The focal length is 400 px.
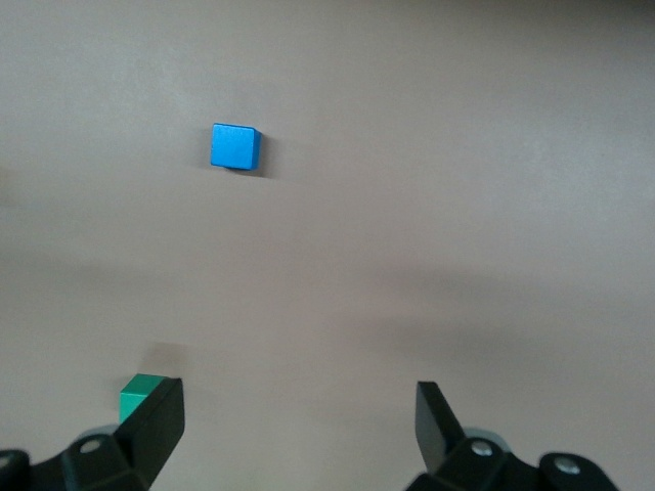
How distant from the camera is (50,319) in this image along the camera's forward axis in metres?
0.556

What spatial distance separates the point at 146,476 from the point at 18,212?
551 mm

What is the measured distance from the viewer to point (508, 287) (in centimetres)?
56.0

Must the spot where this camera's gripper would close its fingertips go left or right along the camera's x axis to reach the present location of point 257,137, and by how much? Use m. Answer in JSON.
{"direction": "left", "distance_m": 0.078}

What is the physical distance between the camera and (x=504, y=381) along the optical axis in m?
0.589

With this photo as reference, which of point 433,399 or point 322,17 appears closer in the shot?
point 433,399

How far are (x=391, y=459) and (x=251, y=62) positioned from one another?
607 millimetres

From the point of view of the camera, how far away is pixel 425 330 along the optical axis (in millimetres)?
570

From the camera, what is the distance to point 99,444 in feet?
0.351

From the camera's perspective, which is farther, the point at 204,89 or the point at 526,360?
the point at 526,360

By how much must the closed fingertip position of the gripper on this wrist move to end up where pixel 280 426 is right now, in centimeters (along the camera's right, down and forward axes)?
(-6.4, 21.1, 43.3)

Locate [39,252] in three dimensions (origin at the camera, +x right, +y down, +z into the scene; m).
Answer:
(-0.397, 0.007, 0.536)

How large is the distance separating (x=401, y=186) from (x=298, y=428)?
390 mm

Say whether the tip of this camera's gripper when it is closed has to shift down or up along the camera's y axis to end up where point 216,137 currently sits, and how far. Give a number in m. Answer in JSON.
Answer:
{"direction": "up", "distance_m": 0.188}

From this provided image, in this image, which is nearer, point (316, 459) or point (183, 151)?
point (183, 151)

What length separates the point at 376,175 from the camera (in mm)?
525

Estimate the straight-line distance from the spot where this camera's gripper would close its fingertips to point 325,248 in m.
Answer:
0.384

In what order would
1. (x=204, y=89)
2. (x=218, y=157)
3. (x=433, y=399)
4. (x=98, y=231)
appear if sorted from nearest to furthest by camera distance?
(x=433, y=399) < (x=218, y=157) < (x=204, y=89) < (x=98, y=231)

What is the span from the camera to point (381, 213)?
0.535m

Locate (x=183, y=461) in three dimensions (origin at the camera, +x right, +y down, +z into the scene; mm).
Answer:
(-226, 332, 606)

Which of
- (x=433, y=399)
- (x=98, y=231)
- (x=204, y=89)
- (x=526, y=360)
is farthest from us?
(x=526, y=360)

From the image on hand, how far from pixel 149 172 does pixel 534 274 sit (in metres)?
0.545

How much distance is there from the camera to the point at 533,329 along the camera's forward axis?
573 millimetres

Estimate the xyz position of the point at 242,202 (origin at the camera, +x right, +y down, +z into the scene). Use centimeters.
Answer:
(-11.7, -6.0, 52.8)

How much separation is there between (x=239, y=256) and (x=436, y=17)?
0.396m

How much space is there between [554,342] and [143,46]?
689mm

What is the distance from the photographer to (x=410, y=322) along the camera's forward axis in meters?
0.567
